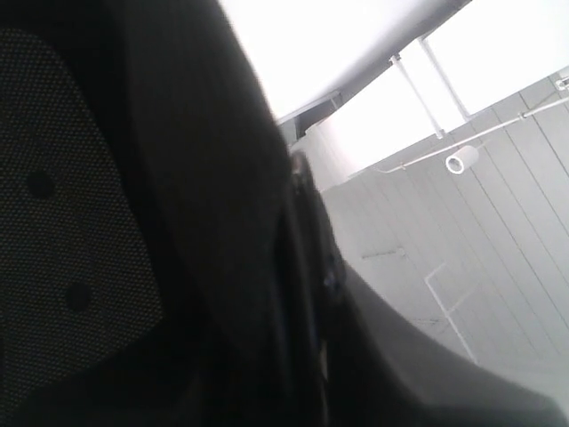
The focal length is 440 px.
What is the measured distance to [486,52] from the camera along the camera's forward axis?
2.225 m

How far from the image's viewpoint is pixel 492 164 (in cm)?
348.2

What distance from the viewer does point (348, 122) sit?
328.9 centimetres

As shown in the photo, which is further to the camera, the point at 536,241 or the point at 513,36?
the point at 536,241

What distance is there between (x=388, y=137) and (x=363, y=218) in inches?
81.23

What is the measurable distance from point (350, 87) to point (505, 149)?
1264mm

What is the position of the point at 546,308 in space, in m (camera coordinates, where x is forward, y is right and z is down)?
(3.621, 2.157, 0.942)

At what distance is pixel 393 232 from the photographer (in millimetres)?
4679

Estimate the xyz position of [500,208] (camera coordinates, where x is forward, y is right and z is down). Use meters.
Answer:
(3.585, 1.765, 0.125)

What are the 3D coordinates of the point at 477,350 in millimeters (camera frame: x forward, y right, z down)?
(4411, 1946, 1565)

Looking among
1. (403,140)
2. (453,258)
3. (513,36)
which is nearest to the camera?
(513,36)

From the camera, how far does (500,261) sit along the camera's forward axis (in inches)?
148.83

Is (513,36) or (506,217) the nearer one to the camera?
(513,36)

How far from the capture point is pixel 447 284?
4.361 m

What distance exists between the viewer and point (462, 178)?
3.739m

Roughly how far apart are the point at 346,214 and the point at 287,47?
324.9cm

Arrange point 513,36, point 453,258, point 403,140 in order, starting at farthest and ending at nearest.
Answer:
point 453,258 > point 403,140 > point 513,36

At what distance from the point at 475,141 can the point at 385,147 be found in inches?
35.81

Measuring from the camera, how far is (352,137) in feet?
10.949

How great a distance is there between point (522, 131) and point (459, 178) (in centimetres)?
69.5

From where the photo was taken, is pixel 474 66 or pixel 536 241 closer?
pixel 474 66

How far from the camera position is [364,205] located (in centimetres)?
485.7

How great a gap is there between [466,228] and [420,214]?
1.521 ft
